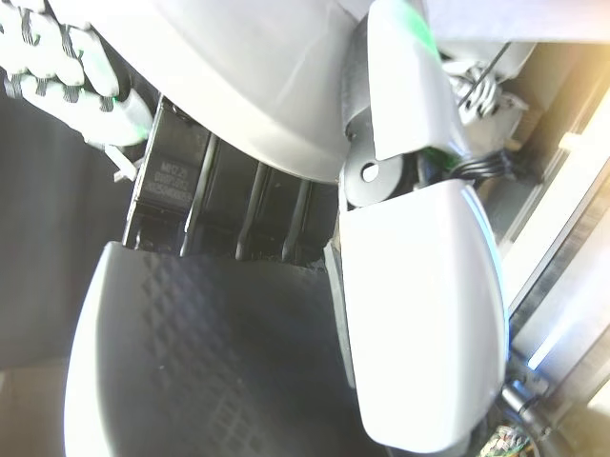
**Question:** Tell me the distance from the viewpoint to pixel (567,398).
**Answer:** approximately 39.1 cm

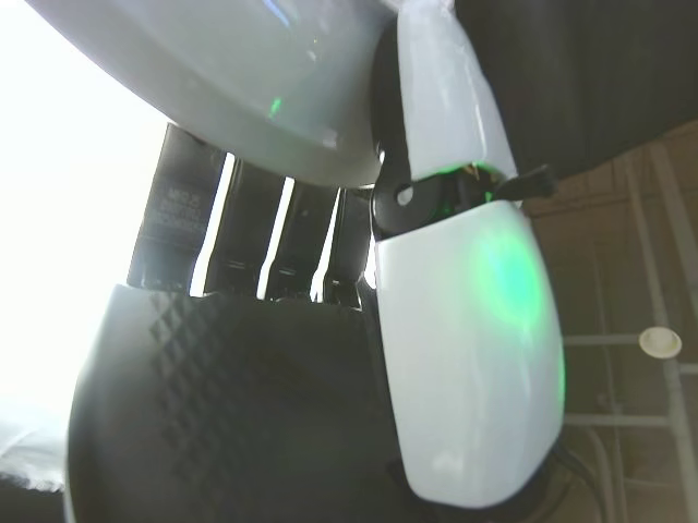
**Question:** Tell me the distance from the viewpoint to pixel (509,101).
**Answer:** approximately 82.2 cm

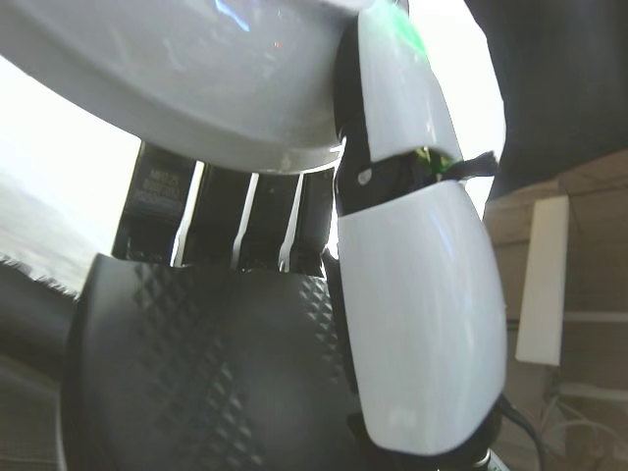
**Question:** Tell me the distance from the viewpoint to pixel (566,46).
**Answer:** approximately 73.8 cm

